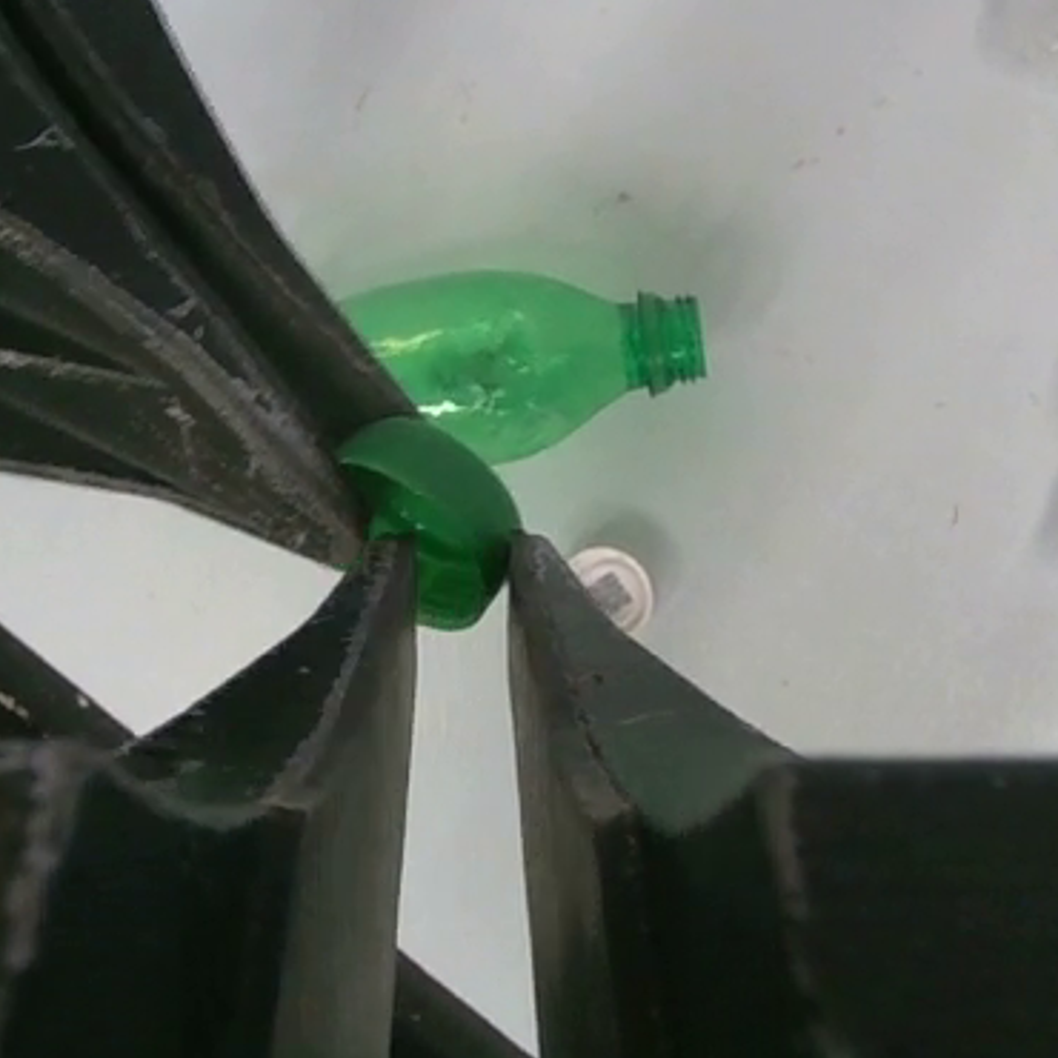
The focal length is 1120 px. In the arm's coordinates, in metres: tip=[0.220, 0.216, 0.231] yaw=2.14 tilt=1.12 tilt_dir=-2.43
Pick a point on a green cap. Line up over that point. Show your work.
Green cap: pixel (427, 484)
Spot straight below the gripper: (458, 559)
Error right in the image ≈ -0.001 m
Error up in the image ≈ 0.009 m
Image right, in the arm's axes = (cos(yaw), sin(yaw)) = (cos(2.14), sin(2.14)) = (-0.539, 0.842)
Image up, in the arm's axes = (-sin(yaw), cos(yaw)) = (-0.842, -0.539)
Move = error right * image right + error up * image up = -0.001 * (-0.539, 0.842) + 0.009 * (-0.842, -0.539) = (-0.007, -0.006) m
Goal = tip + move = (0.220, 0.216) + (-0.007, -0.006) = (0.213, 0.210) m
Distance to move = sqrt((-0.007)^2 + (-0.006)^2) = 0.009 m
Lined up before the move (within 0.02 m)? 0.009 < 0.02, so yes
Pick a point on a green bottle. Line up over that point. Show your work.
Green bottle: pixel (507, 361)
Spot straight below the gripper: (458, 559)
Error right in the image ≈ -0.036 m, ignoring height (the point only appears right of the landing spot because of the viewpoint)
Error up in the image ≈ 0.075 m
Image right, in the arm's axes = (cos(yaw), sin(yaw)) = (cos(2.14), sin(2.14)) = (-0.539, 0.842)
Image up, in the arm's axes = (-sin(yaw), cos(yaw)) = (-0.842, -0.539)
Move = error right * image right + error up * image up = -0.036 * (-0.539, 0.842) + 0.075 * (-0.842, -0.539) = (-0.044, -0.071) m
Goal = tip + move = (0.220, 0.216) + (-0.044, -0.071) = (0.176, 0.145) m
Distance to move = sqrt((-0.044)^2 + (-0.071)^2) = 0.084 m
Lined up before the move (within 0.02 m)? 0.084 >= 0.02, so no
